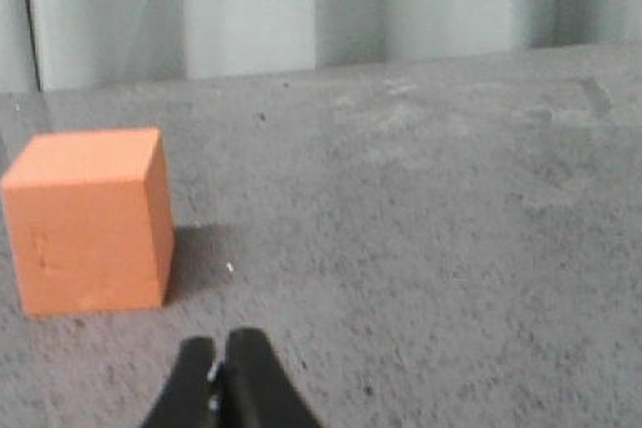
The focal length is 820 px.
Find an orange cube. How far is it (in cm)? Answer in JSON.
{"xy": [86, 194], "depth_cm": 33.3}
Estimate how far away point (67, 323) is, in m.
0.350
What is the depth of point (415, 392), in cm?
28.7
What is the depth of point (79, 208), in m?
0.335
